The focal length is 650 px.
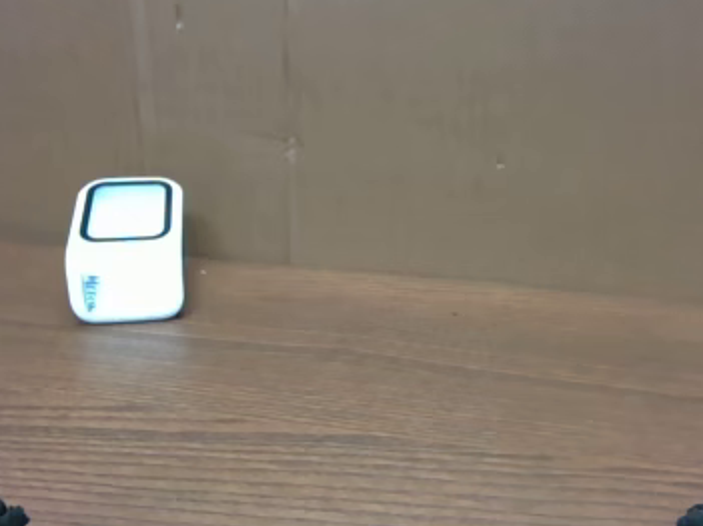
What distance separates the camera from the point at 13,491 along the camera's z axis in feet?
1.15

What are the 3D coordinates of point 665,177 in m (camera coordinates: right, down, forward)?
(0.273, -0.074, 0.560)

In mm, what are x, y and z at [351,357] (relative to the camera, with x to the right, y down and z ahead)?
(0, 72, 493)

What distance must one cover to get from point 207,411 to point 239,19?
0.35 m

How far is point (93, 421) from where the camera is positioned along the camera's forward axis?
412mm

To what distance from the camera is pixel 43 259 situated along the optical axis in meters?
0.65

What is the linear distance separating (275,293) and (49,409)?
22.4 cm

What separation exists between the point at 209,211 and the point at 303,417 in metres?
0.30

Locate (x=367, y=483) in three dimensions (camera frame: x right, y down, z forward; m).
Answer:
(0.009, 0.125, 0.363)

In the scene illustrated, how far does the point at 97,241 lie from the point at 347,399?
0.24 metres

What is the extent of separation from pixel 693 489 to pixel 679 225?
0.28 meters

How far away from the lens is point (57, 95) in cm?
63.9

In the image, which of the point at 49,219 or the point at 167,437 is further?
the point at 49,219

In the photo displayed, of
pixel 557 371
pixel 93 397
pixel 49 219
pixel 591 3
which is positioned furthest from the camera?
pixel 49 219

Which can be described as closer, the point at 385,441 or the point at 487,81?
the point at 385,441

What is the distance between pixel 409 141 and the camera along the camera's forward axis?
0.59 metres

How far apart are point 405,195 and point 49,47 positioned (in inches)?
14.26

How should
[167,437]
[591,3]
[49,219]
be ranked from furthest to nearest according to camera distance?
[49,219] → [591,3] → [167,437]

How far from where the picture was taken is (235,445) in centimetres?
39.3

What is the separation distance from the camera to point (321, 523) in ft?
1.10

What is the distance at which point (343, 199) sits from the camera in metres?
0.62

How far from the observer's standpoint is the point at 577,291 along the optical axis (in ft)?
2.01
